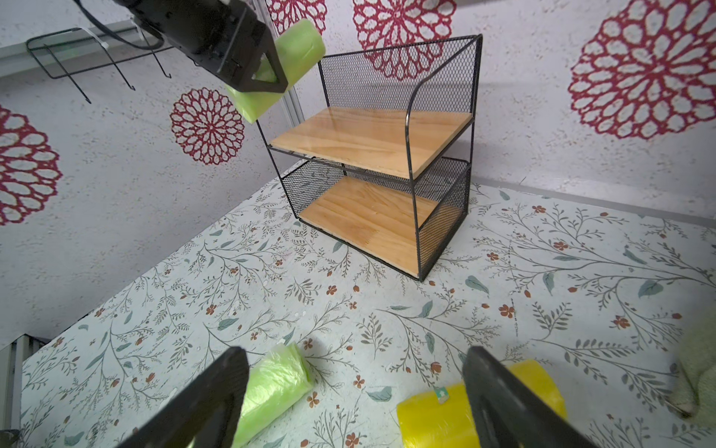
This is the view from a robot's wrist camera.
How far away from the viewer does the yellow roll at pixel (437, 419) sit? approximately 8.4 in
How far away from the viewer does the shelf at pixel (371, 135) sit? approximately 14.3 in
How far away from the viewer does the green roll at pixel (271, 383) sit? approximately 10.5 in
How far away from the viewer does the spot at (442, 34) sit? approximately 17.4 in
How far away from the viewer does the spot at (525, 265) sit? approximately 13.7 in
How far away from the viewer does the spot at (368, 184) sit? approximately 22.2 in
